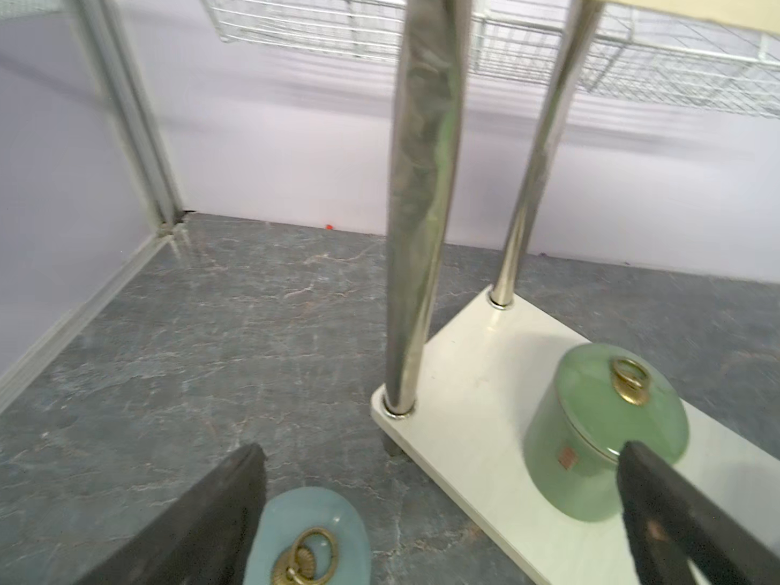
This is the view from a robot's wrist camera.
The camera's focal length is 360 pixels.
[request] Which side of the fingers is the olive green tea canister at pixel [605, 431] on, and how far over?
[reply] Right: 3.8 inches
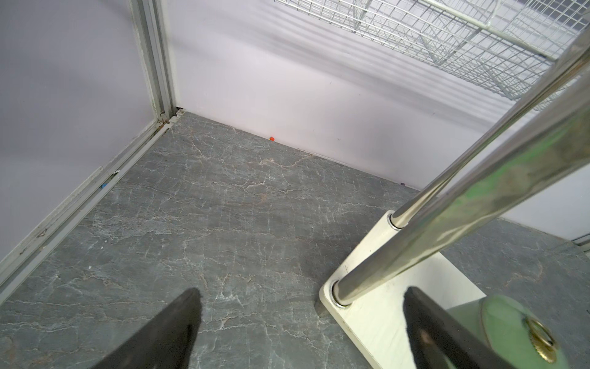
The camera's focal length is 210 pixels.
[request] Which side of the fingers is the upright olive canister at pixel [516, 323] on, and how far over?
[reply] Right: 7.7 inches
